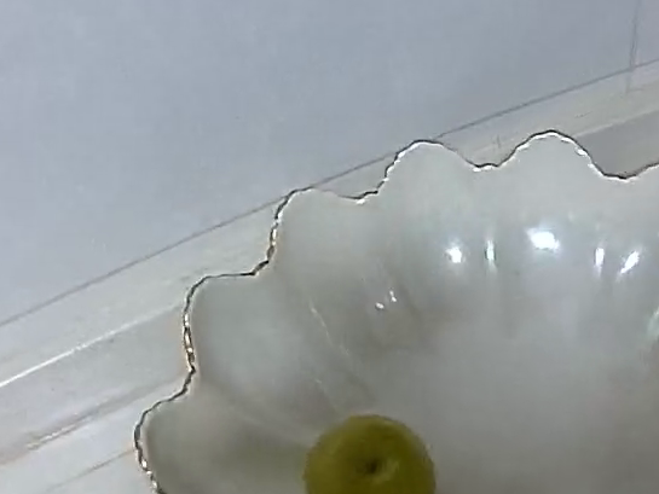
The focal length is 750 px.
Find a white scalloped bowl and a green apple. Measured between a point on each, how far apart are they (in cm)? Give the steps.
White scalloped bowl: at (538, 313), depth ≈ 33.4 cm
Green apple: at (370, 471), depth ≈ 25.5 cm
Offset in the image plane ≈ 10.1 cm
Depth offset = 33.4 - 25.5 = 7.9 cm
Distance = sqrt(offset in the image plane^2 + depth offset^2) = sqrt(10.1^2 + 7.9^2) = 12.8 cm
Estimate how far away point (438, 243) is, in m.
0.333
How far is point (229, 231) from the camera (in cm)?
33.1
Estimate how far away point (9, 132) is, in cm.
25.0
